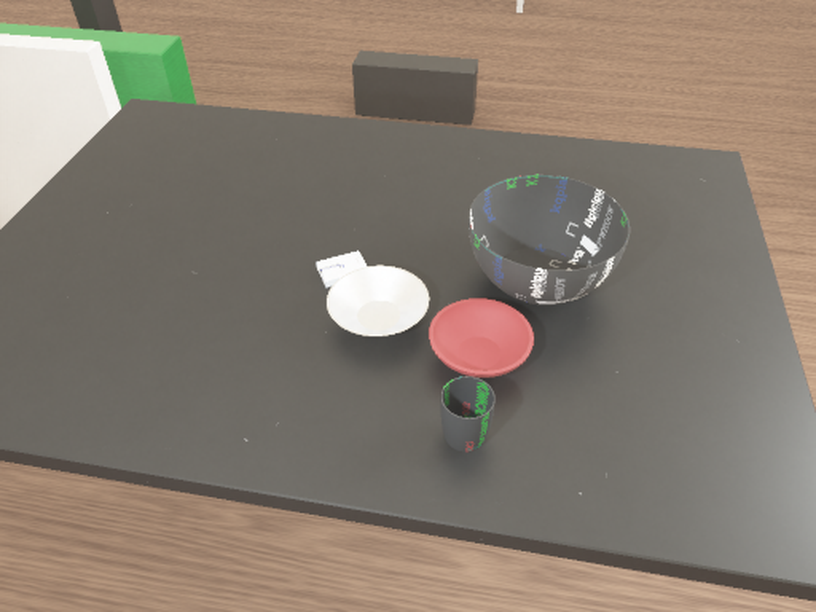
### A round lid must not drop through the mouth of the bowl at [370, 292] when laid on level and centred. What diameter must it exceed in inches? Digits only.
5

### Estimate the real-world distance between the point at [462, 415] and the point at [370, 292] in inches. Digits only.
9

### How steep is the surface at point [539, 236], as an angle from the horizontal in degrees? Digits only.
49

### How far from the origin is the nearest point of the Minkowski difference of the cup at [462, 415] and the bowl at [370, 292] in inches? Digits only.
4

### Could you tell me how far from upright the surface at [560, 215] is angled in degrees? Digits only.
26

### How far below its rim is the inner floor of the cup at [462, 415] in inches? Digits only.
2

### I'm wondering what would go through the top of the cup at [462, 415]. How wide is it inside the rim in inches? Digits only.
2

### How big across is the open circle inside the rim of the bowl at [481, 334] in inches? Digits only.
4

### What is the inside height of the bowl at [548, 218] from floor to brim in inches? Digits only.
4

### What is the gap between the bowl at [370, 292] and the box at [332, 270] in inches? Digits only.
1

